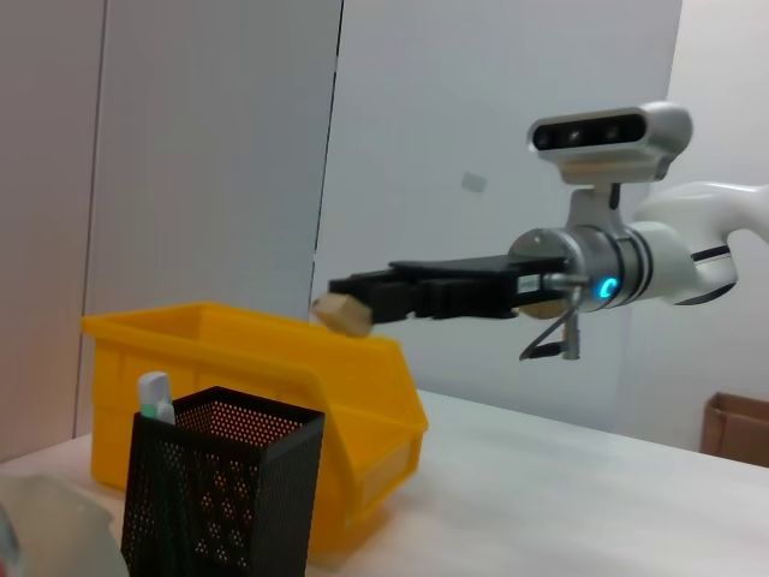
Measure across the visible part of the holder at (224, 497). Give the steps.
Actual size ≈ 9.6 cm
Edge pixels: (128, 472), (315, 494)
Size in the image = sqrt((315 - 128)^2 + (494 - 472)^2) = 188 px
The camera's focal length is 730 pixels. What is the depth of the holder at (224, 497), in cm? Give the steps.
Distance from the camera = focal length * actual size / size in the image = 730 * 9.6 / 188 = 37.3 cm
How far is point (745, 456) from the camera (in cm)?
230.4
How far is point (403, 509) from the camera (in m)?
0.551
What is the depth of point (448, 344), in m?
0.915
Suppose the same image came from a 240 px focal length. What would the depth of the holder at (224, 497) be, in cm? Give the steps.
Distance from the camera = focal length * actual size / size in the image = 240 * 9.6 / 188 = 12.3 cm
